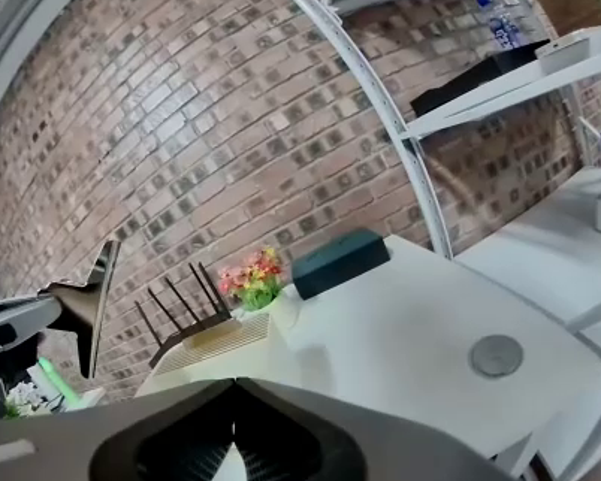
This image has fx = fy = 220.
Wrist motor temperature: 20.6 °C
Q1. Compute the norm of the vector from the container seen at [211, 335] to point [133, 178]. I need it in centimetres. A rough figure will do.
A1. ~64 cm

Q2. Point [133, 178] or the container seen at [211, 335]: which one is farther away from the camera?
A2. Point [133, 178]

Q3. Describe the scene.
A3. A tilted wide-angle view shows a white surface against a brick-patterned wall, with a dark box, colorful flowers and a black device with several antennas on or near it. A round grey disc lies on the surface, and white shelving with more items stands to the right. Dark gripper parts are visible at the bottom edge.

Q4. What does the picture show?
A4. A white surface by a brick-patterned wall, holding a dark box, colorful flowers and a round grey disc, with white shelving to the right.

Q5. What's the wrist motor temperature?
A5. 20.6 °C

